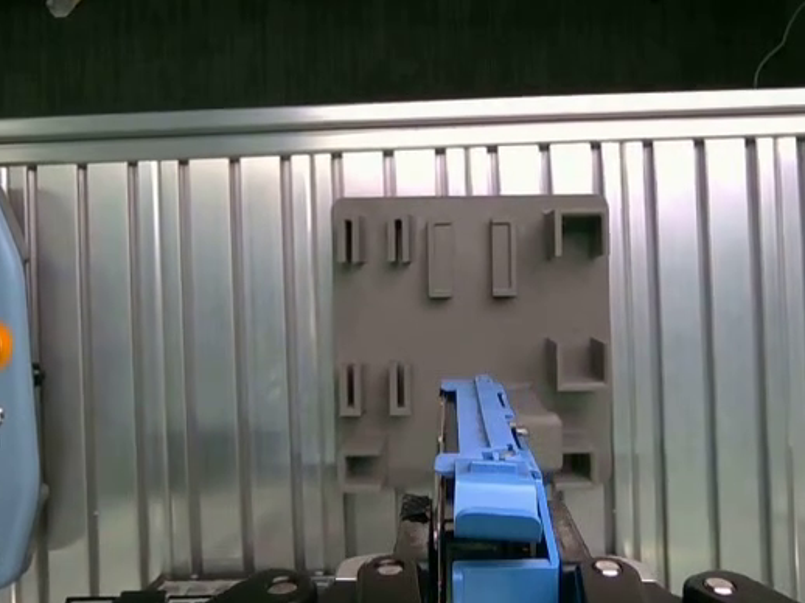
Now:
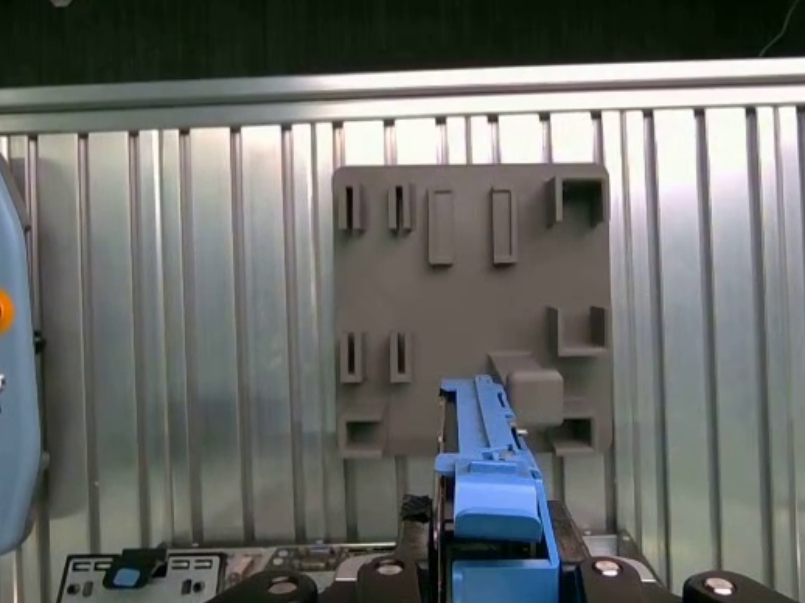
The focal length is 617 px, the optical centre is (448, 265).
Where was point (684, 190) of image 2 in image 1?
[683, 221]
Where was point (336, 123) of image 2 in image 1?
[335, 154]
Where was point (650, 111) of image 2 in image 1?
[649, 141]
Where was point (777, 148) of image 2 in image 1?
[777, 178]
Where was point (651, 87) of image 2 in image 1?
[651, 118]
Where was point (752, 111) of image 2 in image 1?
[752, 141]
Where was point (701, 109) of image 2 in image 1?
[701, 140]
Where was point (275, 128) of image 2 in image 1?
[274, 158]
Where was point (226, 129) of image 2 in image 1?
[225, 160]
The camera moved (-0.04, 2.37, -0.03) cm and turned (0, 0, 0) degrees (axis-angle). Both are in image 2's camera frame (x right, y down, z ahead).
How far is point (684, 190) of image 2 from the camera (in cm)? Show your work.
Same point in image 1: (683, 221)
Lens distortion: small
With the camera's turn undone = (683, 221) rotated by (0, 0, 0) degrees = (683, 221)
Shift in y = 221 - 190 = 31 px
Pixels from centre = 221 - 265 = -44 px
Depth = (focal length * move down - pixels from centre * move ahead) / shift = (617 * 2.37 - (-44) * (-0.03)) / 31 = (1462.29 - 1.32) / 31 = 1460.97 / 31 = 47.1 cm
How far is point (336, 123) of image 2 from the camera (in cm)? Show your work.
Same point in image 1: (335, 154)
Lens distortion: small
With the camera's turn undone = (335, 154) rotated by (0, 0, 0) degrees = (335, 154)
Shift in y = 154 - 123 = 31 px
Pixels from centre = 154 - 265 = -111 px
Depth = (focal length * move down - pixels from centre * move ahead) / shift = (617 * 2.37 - (-111) * (-0.03)) / 31 = (1462.29 - 3.33) / 31 = 1458.96 / 31 = 47.1 cm
